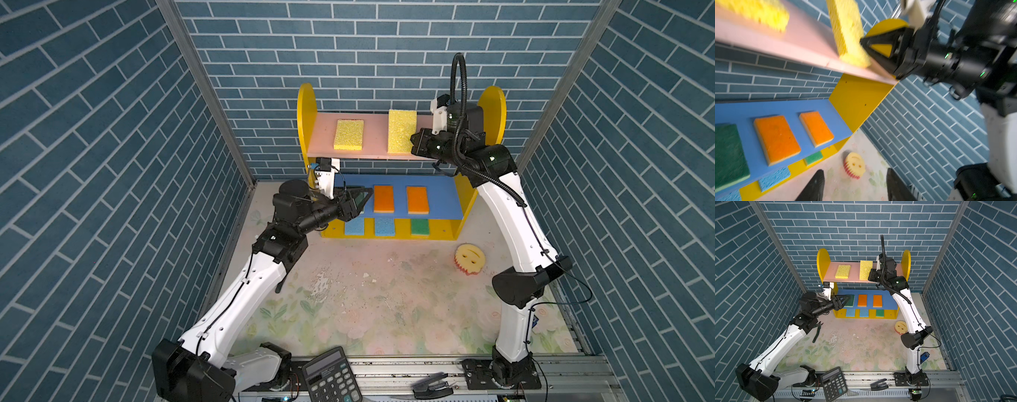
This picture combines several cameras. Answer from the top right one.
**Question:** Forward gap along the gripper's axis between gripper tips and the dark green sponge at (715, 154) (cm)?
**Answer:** For the fingertips to be even with the dark green sponge at (715, 154), the arm must advance 9.4 cm.

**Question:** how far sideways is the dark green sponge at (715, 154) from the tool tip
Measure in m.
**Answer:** The side offset from the fingertips to the dark green sponge at (715, 154) works out to 0.247 m to the left.

